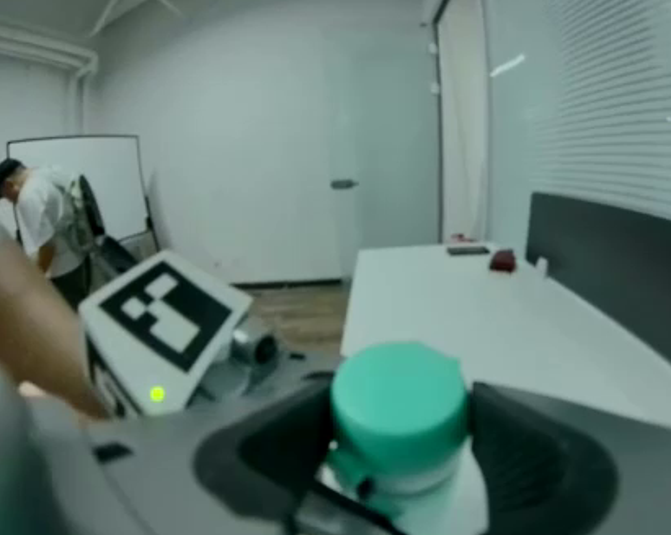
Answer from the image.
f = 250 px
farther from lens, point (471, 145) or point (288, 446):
Point (471, 145).
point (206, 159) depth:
2.33 m.
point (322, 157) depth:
2.16 m.
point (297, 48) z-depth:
1.85 m.
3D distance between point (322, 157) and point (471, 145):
1.38 m.
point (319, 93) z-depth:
1.97 m.
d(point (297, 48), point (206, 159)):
1.36 m.
